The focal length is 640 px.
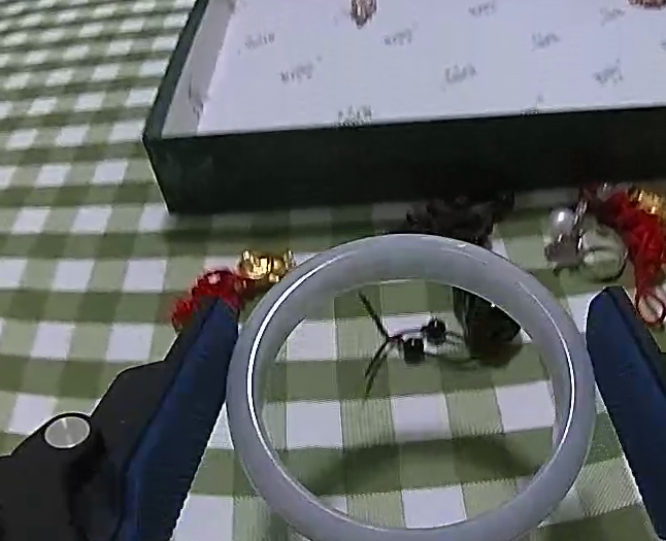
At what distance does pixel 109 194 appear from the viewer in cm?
24.4

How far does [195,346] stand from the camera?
0.10 meters

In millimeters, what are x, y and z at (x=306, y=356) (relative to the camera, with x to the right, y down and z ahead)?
(-8, 25, 187)

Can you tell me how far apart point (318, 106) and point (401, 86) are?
0.04 m

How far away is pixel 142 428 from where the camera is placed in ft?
0.27

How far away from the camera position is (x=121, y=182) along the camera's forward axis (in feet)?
0.82

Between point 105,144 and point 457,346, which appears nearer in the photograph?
point 457,346

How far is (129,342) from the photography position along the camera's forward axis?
19.4 centimetres

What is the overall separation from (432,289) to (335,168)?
0.174ft

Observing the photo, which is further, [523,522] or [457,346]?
[457,346]

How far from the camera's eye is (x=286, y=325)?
13.0 centimetres

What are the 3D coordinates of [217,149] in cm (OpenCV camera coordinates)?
(-3.9, -3.9, 20.7)

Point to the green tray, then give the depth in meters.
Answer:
[508, 156], 0.211 meters

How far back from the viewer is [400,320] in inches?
7.58

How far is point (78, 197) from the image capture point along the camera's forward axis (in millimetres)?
245

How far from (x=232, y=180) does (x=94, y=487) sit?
0.511ft

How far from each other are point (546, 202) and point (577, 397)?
0.404 feet

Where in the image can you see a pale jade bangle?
(410, 401)

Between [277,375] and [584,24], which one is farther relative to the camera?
[584,24]
